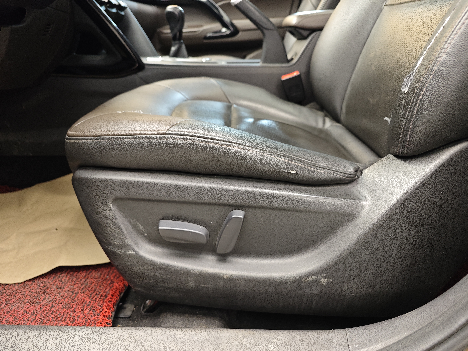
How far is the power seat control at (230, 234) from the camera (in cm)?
57.2
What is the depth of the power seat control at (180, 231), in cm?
57.2
